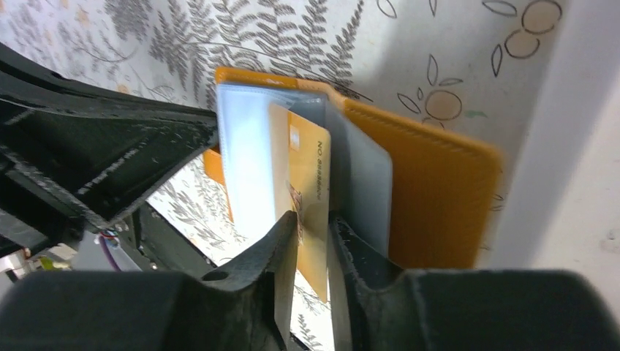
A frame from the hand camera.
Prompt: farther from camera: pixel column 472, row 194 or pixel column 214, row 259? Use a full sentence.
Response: Of pixel column 472, row 194 and pixel column 214, row 259, the camera is farther from pixel column 214, row 259.

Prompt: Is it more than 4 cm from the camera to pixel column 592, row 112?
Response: yes

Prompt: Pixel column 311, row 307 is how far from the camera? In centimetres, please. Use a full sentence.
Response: Pixel column 311, row 307 appears at a camera distance of 21.0 cm.

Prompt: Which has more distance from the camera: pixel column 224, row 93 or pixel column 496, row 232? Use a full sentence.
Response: Comparing how far pixel column 496, row 232 and pixel column 224, row 93 are from the camera, the farther is pixel column 224, row 93.

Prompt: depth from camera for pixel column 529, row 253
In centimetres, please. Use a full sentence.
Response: Relative to the camera, pixel column 529, row 253 sits at a depth of 11.6 cm.

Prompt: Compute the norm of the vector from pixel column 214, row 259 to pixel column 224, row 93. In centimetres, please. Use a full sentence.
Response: The estimated distance from pixel column 224, row 93 to pixel column 214, row 259 is 15.7 cm.

